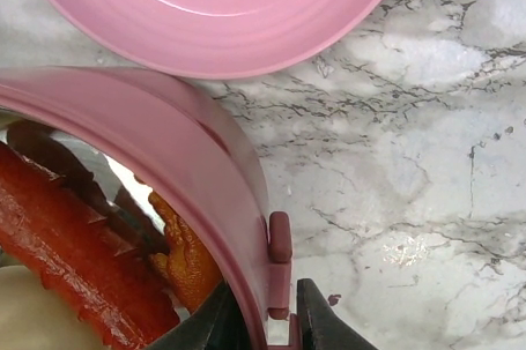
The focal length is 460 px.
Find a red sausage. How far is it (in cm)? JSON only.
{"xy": [17, 203], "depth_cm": 13.0}
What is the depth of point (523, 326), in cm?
30.4
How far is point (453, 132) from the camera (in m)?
0.26
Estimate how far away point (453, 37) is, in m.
0.24
